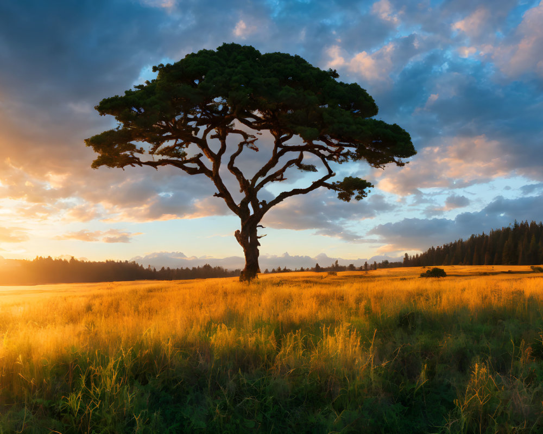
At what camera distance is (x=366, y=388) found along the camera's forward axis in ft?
13.5

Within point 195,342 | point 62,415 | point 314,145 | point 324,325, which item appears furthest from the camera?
point 314,145

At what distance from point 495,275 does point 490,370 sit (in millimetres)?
25719

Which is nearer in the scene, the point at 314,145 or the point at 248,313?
the point at 248,313

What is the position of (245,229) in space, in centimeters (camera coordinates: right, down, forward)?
(-178, 86, 2259)

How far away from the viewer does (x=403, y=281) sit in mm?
19984

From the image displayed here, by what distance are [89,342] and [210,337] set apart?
206 cm

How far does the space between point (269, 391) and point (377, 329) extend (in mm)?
3376

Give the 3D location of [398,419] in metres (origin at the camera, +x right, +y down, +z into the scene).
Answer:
(1.42, 2.27, 3.74)

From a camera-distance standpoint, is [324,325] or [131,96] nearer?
[324,325]

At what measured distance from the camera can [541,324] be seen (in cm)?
694

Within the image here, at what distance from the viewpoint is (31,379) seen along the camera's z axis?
15.0 ft

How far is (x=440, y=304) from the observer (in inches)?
380

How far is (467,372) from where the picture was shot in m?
4.66

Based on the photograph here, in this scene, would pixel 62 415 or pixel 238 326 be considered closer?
pixel 62 415

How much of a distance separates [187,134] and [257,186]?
18.8 ft

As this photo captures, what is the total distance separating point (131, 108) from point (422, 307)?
17667mm

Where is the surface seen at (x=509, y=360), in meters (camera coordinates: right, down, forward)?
(3.83, 2.31, 5.38)

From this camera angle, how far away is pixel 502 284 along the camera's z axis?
1498 cm

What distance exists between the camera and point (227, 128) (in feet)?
75.4

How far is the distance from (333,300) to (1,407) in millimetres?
8691

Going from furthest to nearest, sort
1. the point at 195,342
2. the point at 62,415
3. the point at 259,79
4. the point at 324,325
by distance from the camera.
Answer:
the point at 259,79, the point at 324,325, the point at 195,342, the point at 62,415

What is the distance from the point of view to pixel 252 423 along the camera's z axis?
140 inches
